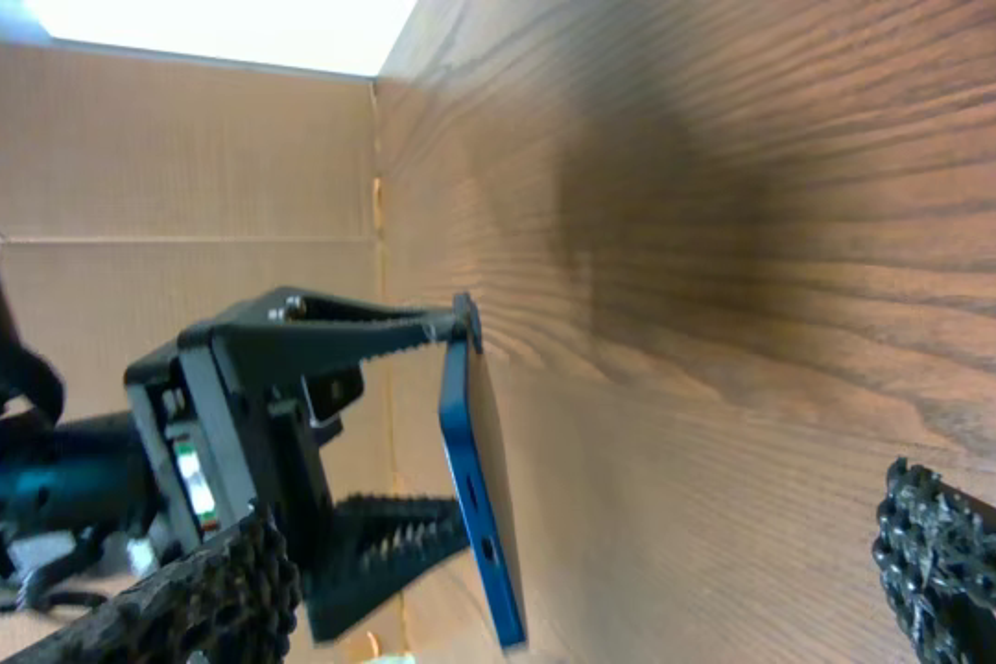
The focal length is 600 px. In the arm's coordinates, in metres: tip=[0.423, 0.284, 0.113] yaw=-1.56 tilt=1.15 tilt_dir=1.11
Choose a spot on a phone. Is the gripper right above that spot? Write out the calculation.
Phone: at (469, 421)
Spot straight below the gripper: (991, 470)
Gap right in the image ≈ -0.054 m
Gap up in the image ≈ 0.013 m
Image right, in the arm's axes = (cos(yaw), sin(yaw)) = (cos(-1.56), sin(-1.56)) = (0.011, -1.000)
Image up, in the arm's axes = (-sin(yaw), cos(yaw)) = (1.000, 0.011)
Move = gap right × image right + gap up × image up = -0.054 × (0.011, -1.000) + 0.013 × (1.000, 0.011) = (0.012, 0.054) m
New position = tip + move = (0.423, 0.284) + (0.012, 0.054) = (0.435, 0.338) m
Length of the move = √(0.012² + 0.054²) = 0.055 m
Lined up (within 0.02 m)? 0.055 ≥ 0.02, so no
